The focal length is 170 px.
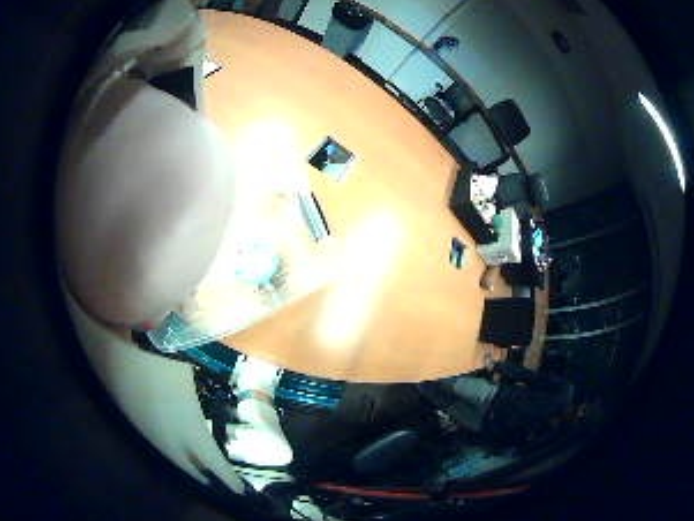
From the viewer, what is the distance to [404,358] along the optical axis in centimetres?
63.5

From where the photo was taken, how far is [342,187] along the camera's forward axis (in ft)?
1.859

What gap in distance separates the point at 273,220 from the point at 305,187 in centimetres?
18.8

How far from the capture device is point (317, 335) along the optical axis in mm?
519

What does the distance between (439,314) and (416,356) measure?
8.17 inches

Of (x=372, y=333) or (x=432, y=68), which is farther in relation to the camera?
(x=432, y=68)

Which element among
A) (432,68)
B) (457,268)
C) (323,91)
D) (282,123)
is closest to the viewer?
(282,123)

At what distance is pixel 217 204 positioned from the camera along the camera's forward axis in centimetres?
39.5

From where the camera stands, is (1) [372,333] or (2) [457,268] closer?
(1) [372,333]

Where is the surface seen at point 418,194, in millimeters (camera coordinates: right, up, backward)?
(330, 293, -711)

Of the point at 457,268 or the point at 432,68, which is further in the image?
the point at 432,68

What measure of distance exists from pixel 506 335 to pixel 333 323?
0.942 meters

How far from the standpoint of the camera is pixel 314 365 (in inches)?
20.11

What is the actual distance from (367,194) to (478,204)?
769 mm

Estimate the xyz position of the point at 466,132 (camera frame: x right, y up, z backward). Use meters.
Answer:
(1.688, 1.717, -1.609)

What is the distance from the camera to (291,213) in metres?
0.494

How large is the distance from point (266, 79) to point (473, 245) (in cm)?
140.4

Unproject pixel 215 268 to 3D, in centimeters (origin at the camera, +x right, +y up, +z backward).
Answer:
(-35.6, -4.1, -41.7)

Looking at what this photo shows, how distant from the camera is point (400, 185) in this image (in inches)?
26.35

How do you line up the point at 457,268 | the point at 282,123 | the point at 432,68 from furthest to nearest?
the point at 432,68 → the point at 457,268 → the point at 282,123

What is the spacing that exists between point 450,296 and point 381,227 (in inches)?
19.53

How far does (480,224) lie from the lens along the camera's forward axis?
2.463ft

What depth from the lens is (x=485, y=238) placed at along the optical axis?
812 mm
